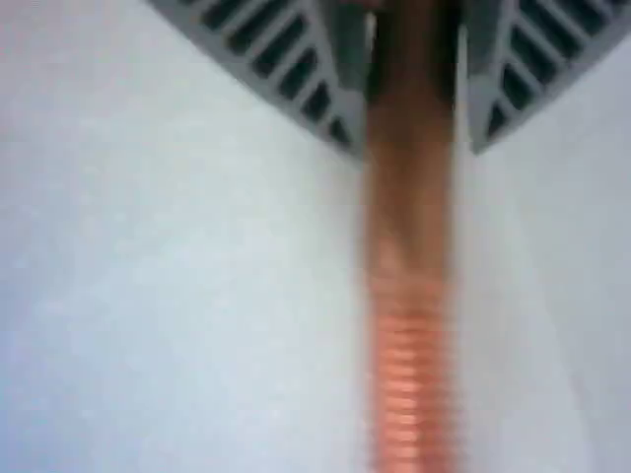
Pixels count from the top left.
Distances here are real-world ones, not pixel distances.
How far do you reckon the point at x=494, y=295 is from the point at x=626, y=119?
Roughly 0.055 metres in a straight line.
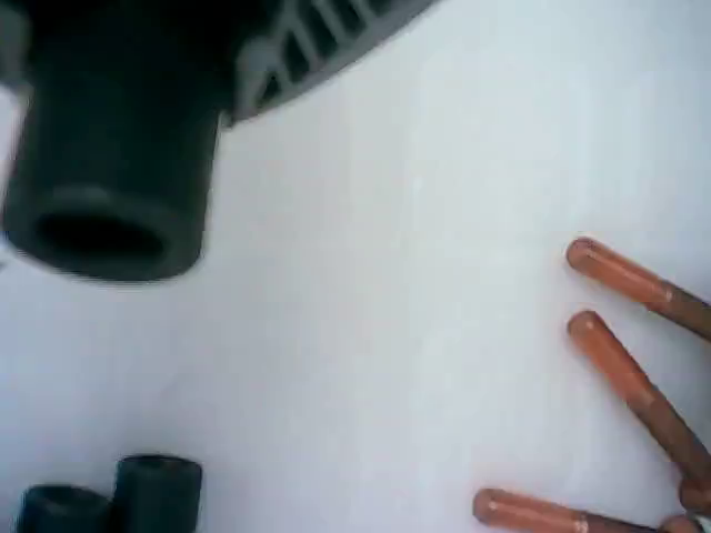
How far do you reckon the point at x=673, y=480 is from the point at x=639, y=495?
Roughly 0.015 metres in a straight line.
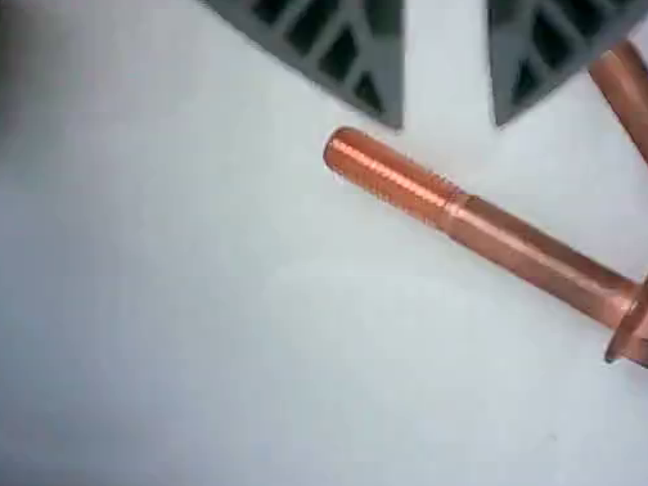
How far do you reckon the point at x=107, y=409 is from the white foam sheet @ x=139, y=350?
Roughly 0.024 metres in a straight line.
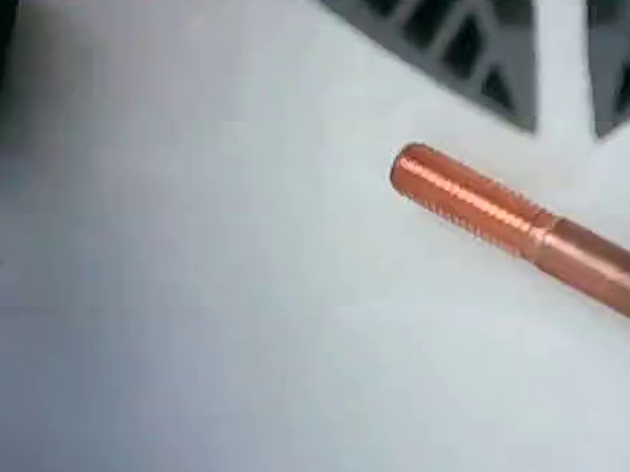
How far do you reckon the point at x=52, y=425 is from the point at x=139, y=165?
Roughly 0.087 metres in a straight line.
